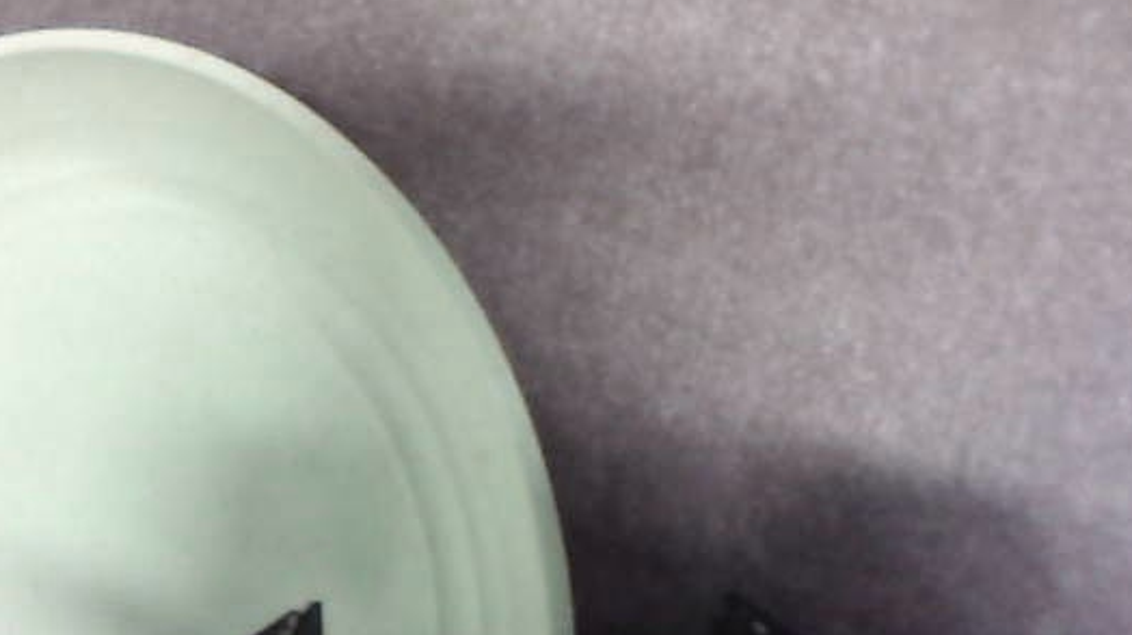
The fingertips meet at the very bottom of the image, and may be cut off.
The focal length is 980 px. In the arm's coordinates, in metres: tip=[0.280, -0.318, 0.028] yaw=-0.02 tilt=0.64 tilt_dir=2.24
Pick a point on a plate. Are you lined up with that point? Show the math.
Plate: at (167, 387)
Going straight down, the gripper lands at: (520, 631)
Gap right in the picture ≈ -0.067 m
Gap up in the picture ≈ 0.040 m
Picture right, in the arm's axes = (cos(yaw), sin(yaw)) = (cos(-0.02), sin(-0.02)) = (1.000, -0.020)
Picture up, in the arm's axes = (-sin(yaw), cos(yaw)) = (0.020, 1.000)
Move = gap right × picture right + gap up × picture up = -0.067 × (1.000, -0.020) + 0.040 × (0.020, 1.000) = (-0.066, 0.041) m
Target = tip + move = (0.280, -0.318) + (-0.066, 0.041) = (0.214, -0.277) m
Length of the move = √((-0.066)² + 0.041²) = 0.078 m
Lined up (within 0.02 m)? 0.078 ≥ 0.02, so no
